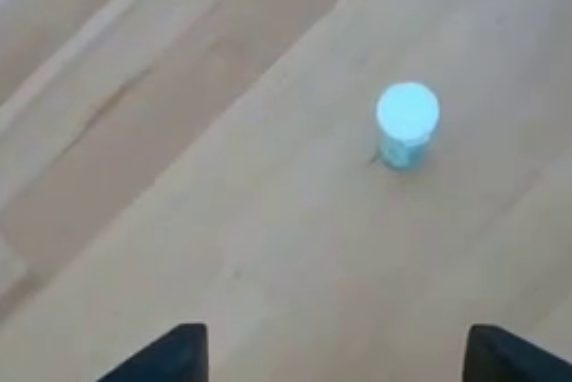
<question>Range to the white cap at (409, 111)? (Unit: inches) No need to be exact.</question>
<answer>12 in.</answer>
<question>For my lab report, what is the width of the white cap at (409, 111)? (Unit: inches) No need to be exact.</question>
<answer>1 in.</answer>
